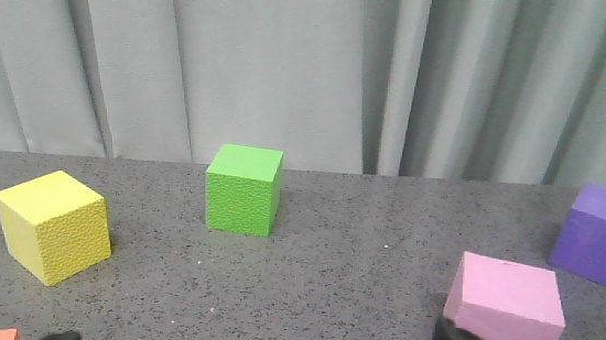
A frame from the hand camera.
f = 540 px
the yellow cube at (53,226), width
(Unit: inches)
Answer: 3.5 in
What is the depth value of the yellow cube at (53,226) in inches?
Answer: 16.1 in
